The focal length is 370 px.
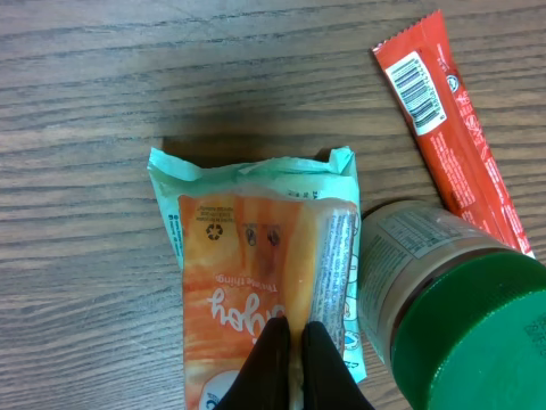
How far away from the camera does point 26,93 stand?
0.448 feet

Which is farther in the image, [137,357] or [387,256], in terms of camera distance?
[137,357]

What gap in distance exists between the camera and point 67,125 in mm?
142

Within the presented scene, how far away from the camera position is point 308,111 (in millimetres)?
153

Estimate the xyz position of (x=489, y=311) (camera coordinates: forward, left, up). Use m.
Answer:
(0.098, -0.061, -0.030)

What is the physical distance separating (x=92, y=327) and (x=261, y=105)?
12.2 cm

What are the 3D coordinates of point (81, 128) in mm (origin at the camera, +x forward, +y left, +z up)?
(143, 71, 29)

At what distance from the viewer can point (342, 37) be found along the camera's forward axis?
0.145m

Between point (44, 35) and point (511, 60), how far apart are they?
0.616ft

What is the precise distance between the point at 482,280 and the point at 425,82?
0.278ft

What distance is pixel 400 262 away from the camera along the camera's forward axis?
0.133 meters

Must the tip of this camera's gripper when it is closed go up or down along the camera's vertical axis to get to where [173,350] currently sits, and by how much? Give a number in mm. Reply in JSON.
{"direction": "down", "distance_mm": 35}

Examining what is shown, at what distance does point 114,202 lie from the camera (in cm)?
15.3

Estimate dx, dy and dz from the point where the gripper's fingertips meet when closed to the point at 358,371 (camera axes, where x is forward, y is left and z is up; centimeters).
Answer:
(8.6, -3.6, -4.8)

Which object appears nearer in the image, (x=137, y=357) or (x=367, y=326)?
(x=367, y=326)

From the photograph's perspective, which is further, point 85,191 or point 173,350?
point 173,350

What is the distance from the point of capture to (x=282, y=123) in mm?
153

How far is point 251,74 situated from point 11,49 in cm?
8.2

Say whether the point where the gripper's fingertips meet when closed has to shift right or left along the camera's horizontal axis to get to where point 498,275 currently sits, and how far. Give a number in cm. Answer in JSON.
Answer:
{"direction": "right", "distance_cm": 6.1}

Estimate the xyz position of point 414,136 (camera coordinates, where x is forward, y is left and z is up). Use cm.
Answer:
(16.1, -6.4, 3.1)

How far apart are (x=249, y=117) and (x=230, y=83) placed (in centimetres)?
1.5

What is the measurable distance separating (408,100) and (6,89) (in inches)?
5.96

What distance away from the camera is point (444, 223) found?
0.463 ft

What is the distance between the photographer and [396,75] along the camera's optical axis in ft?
0.485

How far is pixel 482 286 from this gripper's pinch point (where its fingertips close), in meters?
0.058
